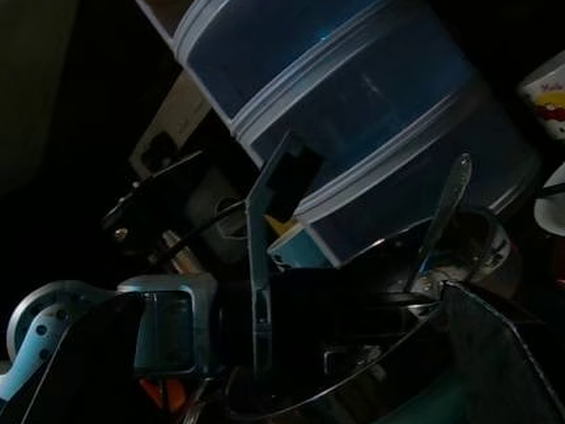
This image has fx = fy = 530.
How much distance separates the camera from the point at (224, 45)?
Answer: 497 mm.
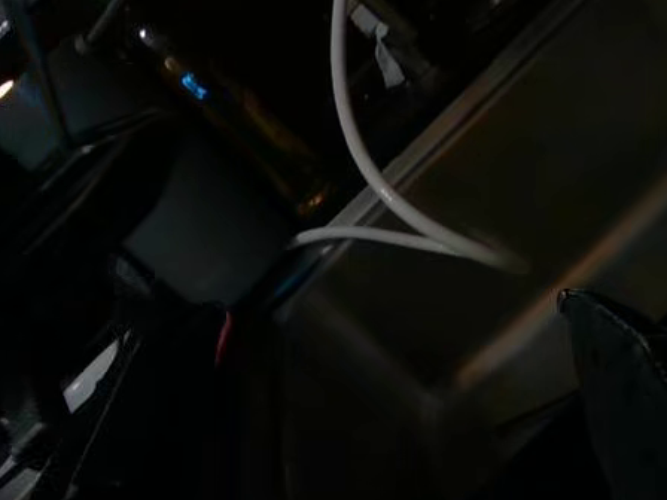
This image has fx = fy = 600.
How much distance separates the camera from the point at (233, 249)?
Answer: 497 mm.
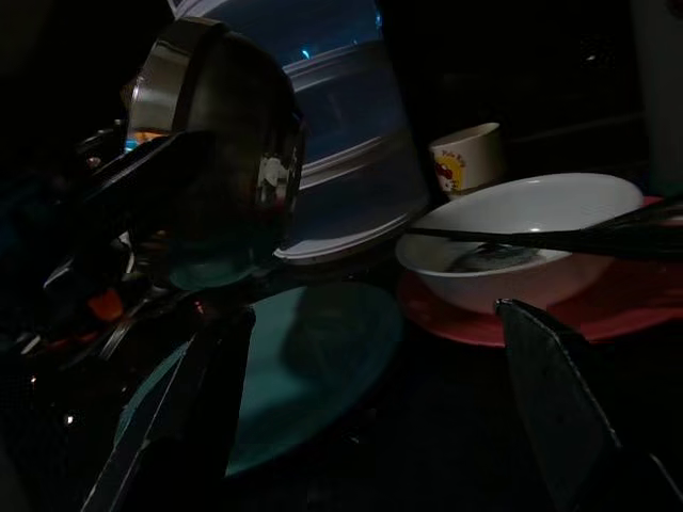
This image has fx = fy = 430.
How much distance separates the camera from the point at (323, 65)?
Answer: 470 mm.
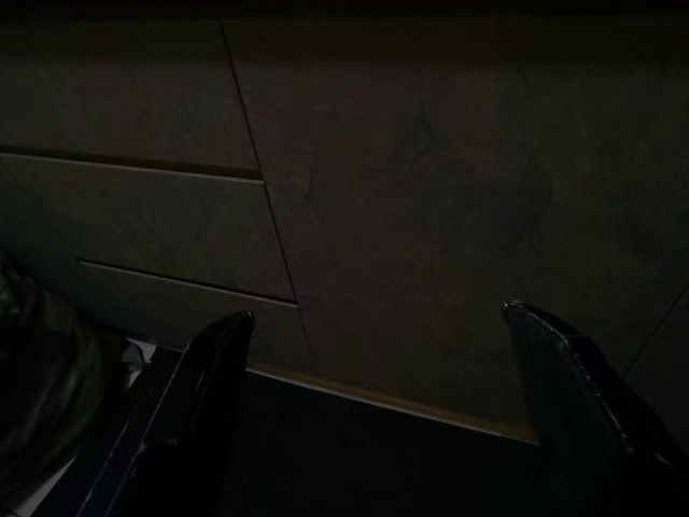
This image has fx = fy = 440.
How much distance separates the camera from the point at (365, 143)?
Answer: 429 mm.
